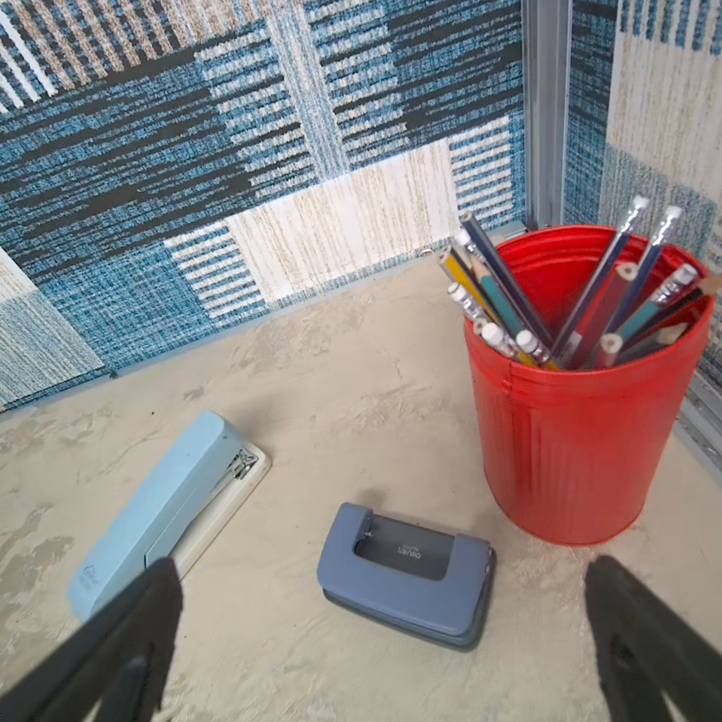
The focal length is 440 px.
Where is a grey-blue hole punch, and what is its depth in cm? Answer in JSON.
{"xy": [408, 573], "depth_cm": 27.6}
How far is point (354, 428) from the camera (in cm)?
39.0
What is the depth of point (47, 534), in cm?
38.4
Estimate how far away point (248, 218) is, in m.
0.479
